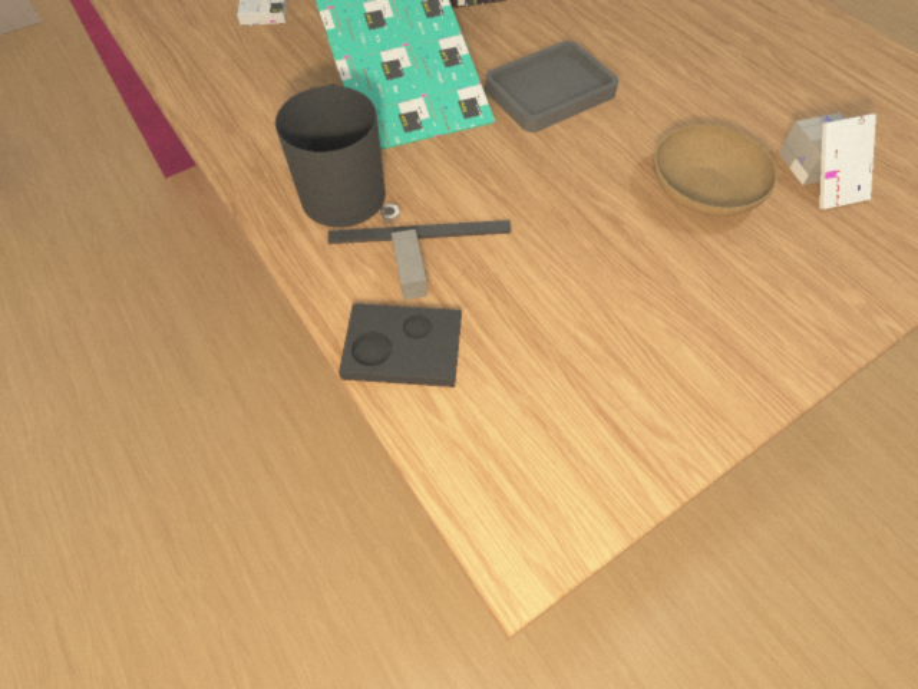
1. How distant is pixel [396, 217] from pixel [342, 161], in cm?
9.6
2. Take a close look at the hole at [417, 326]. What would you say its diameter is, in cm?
2.7
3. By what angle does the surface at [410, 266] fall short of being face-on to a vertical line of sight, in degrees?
0
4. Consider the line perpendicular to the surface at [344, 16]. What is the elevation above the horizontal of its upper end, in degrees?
73
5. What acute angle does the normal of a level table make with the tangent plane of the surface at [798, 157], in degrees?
0
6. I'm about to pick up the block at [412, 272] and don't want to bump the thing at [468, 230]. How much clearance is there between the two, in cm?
1.0
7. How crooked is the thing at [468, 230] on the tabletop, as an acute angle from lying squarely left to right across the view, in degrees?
4
